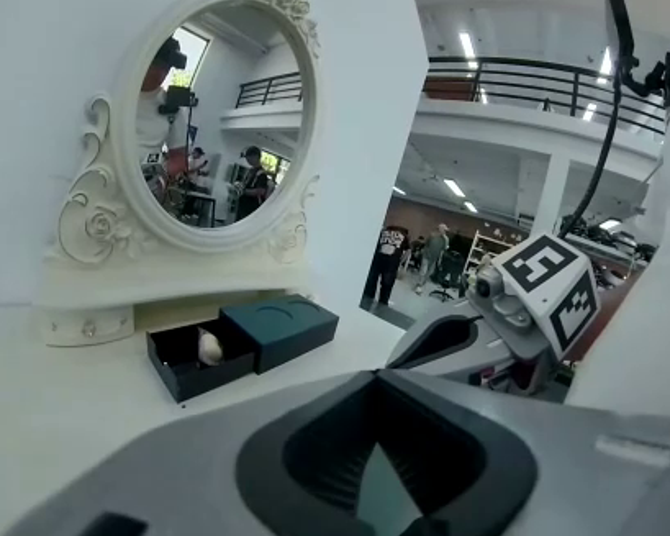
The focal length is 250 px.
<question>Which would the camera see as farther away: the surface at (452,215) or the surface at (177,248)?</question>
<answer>The surface at (452,215) is deeper.</answer>
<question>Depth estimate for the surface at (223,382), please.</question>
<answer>It's roughly 39.5 cm from the lens.</answer>
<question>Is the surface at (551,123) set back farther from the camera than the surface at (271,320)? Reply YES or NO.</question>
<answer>YES</answer>
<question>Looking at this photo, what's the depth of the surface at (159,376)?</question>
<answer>Roughly 36.2 cm from the viewpoint.</answer>
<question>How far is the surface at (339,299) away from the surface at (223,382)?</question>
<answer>Somewhere around 85.7 cm.</answer>
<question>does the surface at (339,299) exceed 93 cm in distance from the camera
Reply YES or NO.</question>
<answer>YES</answer>
